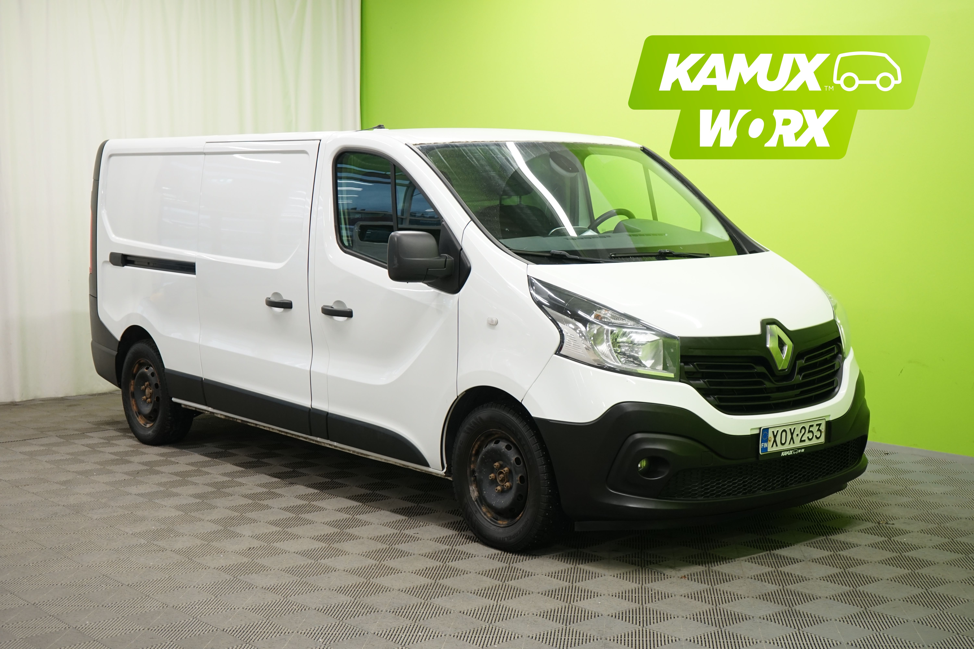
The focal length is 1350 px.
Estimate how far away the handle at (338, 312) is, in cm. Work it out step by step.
Opposite edges: (320, 309), (353, 312)
Real size ~ 16.1 cm
Apparent size = sqrt((353 - 320)**2 + (312 - 309)**2) = 33 px
Distance from the camera = focal length * real size / apparent size = 1350 * 16.1 / 33 = 658.6 cm
